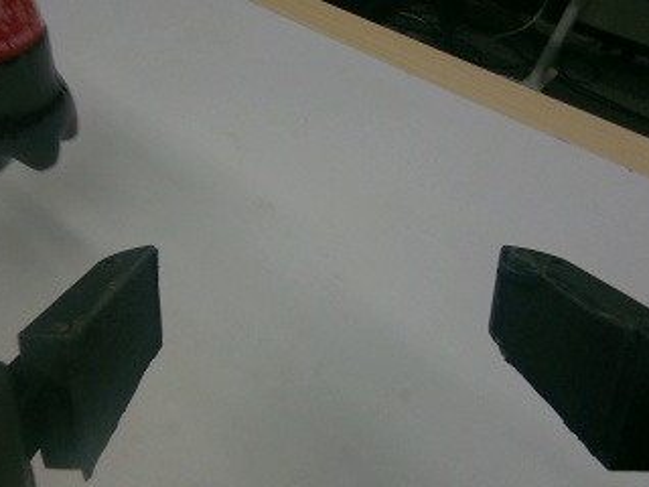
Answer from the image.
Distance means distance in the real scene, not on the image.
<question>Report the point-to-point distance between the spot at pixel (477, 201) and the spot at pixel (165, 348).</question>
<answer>9 inches</answer>
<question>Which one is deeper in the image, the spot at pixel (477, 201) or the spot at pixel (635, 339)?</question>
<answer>the spot at pixel (477, 201)</answer>
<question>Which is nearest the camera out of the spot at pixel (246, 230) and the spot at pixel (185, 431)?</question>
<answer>The spot at pixel (185, 431) is in front.</answer>
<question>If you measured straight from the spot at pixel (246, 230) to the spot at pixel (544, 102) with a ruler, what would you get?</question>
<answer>Around 13 inches.</answer>
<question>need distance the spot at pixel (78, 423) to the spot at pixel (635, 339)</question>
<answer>3 inches or so.</answer>
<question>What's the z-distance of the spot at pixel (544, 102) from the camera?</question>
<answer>Close to 17 inches.</answer>
